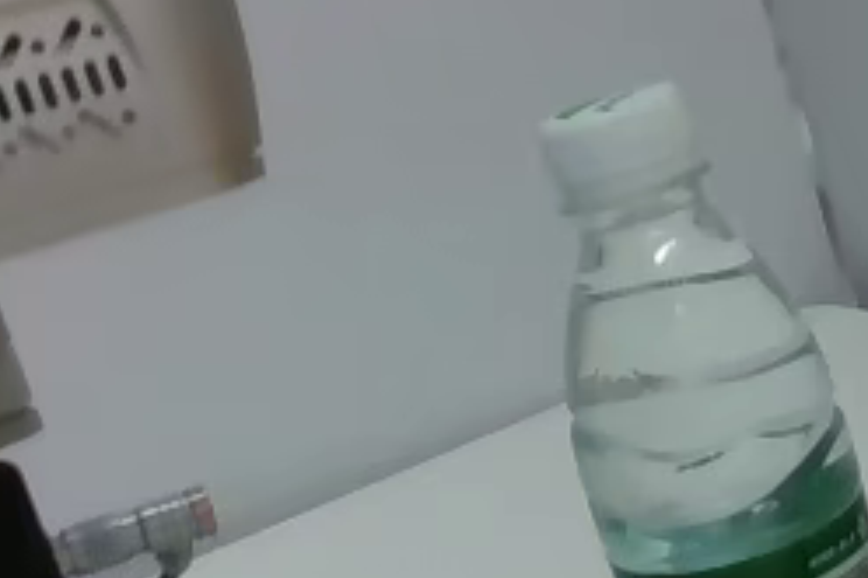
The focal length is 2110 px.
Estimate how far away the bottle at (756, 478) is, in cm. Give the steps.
Actual size ≈ 5.7 cm
Edge pixels: (601, 528), (851, 448)
Apparent size = √((851 - 601)² + (528 - 448)²) = 262 px
Distance = focal length × actual size / apparent size = 2110 × 5.7 / 262 = 45.9 cm
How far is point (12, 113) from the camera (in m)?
0.304
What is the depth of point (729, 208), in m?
0.963
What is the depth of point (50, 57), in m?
0.305
